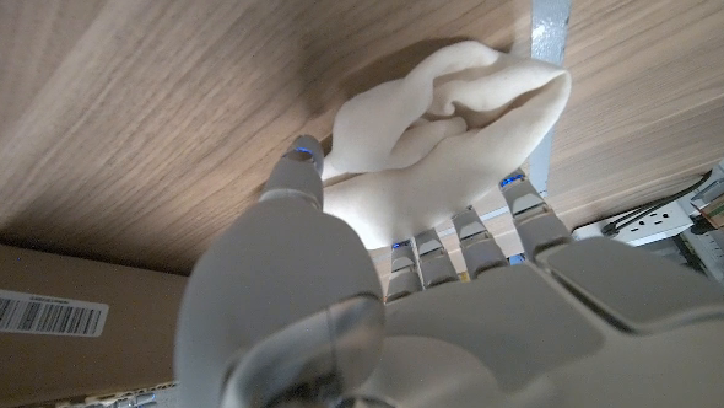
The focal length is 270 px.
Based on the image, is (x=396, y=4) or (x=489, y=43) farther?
(x=489, y=43)

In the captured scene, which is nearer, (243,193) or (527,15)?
(527,15)

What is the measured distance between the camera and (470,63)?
134 mm

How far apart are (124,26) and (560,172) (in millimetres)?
351

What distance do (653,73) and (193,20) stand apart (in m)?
0.278

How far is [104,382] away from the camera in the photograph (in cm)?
22.0

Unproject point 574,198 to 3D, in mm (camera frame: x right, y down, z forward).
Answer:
(280, -6, 350)

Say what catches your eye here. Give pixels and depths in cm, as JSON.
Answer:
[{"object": "cloth", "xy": [448, 140], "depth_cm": 13.8}, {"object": "cardboard packing box", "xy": [49, 306], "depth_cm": 21.2}]

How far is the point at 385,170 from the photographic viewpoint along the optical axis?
0.476ft

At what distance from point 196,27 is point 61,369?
0.250 metres

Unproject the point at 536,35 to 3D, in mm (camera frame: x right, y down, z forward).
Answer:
(94, -83, 147)

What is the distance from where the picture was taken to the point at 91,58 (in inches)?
4.80

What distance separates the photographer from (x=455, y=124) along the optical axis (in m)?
0.149

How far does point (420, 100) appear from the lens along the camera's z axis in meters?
0.124

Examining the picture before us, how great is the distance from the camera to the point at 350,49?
0.137 meters

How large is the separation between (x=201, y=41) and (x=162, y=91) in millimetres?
36

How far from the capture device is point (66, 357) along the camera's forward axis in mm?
208

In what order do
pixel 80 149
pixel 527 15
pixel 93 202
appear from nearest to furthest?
pixel 527 15 → pixel 80 149 → pixel 93 202
